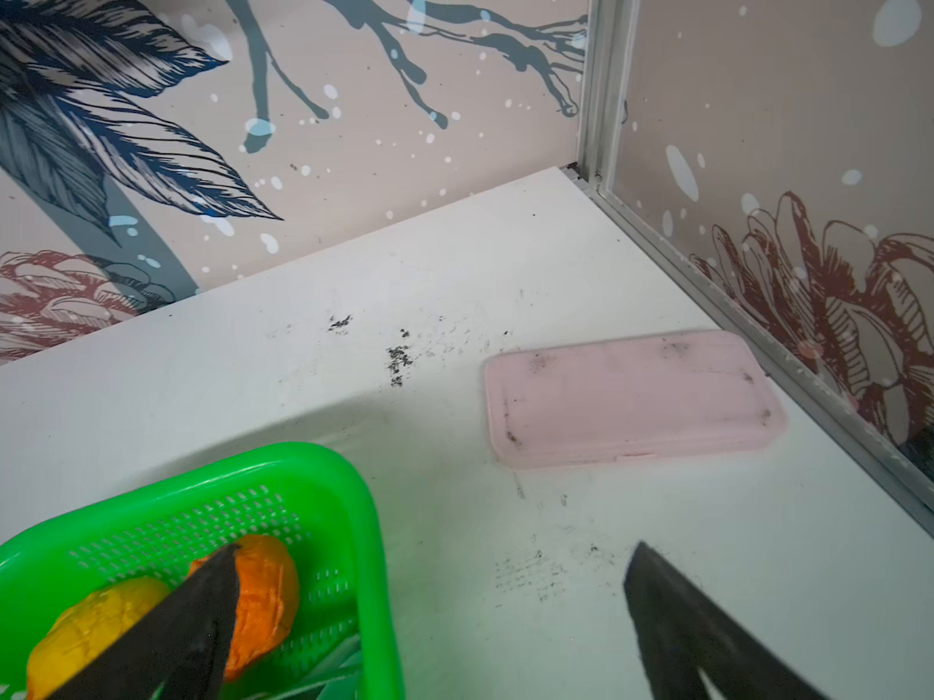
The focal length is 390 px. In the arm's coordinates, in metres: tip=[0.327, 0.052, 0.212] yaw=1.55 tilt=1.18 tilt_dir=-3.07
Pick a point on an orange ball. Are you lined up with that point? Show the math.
Orange ball: at (265, 594)
Spot straight below the gripper: (500, 649)
Offset right in the image ≈ -0.128 m
Offset up in the image ≈ 0.022 m
Image right, in the arm's axes = (cos(yaw), sin(yaw)) = (cos(1.55), sin(1.55)) = (0.021, 1.000)
Image up, in the arm's axes = (-sin(yaw), cos(yaw)) = (-1.000, 0.021)
Move = offset right * image right + offset up * image up = -0.128 * (0.021, 1.000) + 0.022 * (-1.000, 0.021) = (-0.025, -0.128) m
Target = tip + move = (0.327, 0.052) + (-0.025, -0.128) = (0.302, -0.076) m
Distance to move = sqrt((-0.025)^2 + (-0.128)^2) = 0.130 m
Lined up (within 0.02 m)? 0.130 >= 0.02, so no
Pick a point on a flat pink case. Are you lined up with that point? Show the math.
Flat pink case: at (631, 397)
Spot straight below the gripper: (500, 649)
Offset right in the image ≈ 0.116 m
Offset up in the image ≈ 0.138 m
Image right, in the arm's axes = (cos(yaw), sin(yaw)) = (cos(1.55), sin(1.55)) = (0.021, 1.000)
Image up, in the arm's axes = (-sin(yaw), cos(yaw)) = (-1.000, 0.021)
Move = offset right * image right + offset up * image up = 0.116 * (0.021, 1.000) + 0.138 * (-1.000, 0.021) = (-0.136, 0.119) m
Target = tip + move = (0.327, 0.052) + (-0.136, 0.119) = (0.191, 0.171) m
Distance to move = sqrt((-0.136)^2 + 0.119^2) = 0.181 m
Lined up (within 0.02 m)? 0.181 >= 0.02, so no
